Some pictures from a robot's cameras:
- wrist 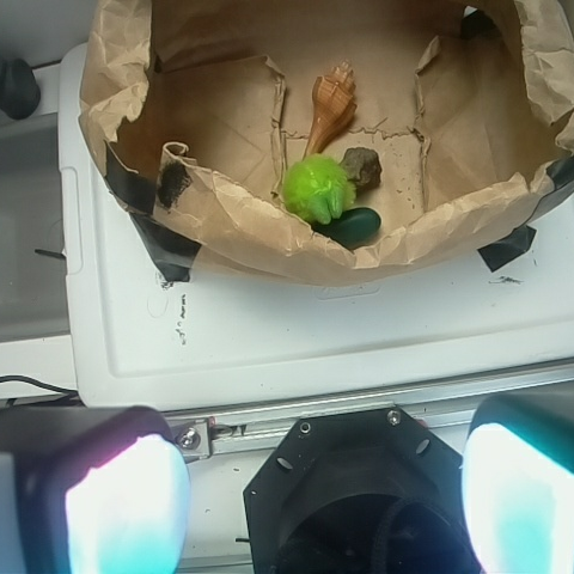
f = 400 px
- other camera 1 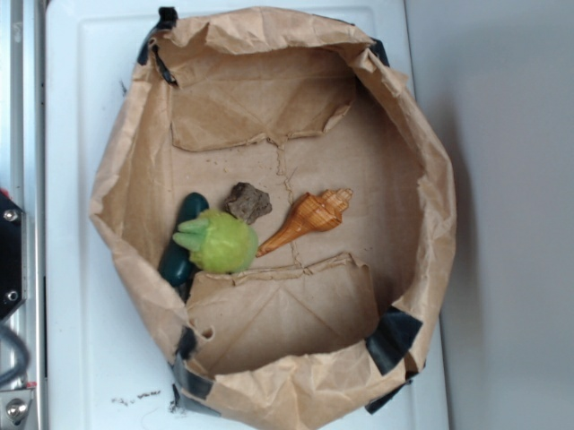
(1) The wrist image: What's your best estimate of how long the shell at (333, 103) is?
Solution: approx. 5.5 centimetres
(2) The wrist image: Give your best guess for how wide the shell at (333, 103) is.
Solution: approx. 3.0 centimetres
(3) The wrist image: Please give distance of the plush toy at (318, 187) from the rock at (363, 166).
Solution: approx. 5.4 centimetres
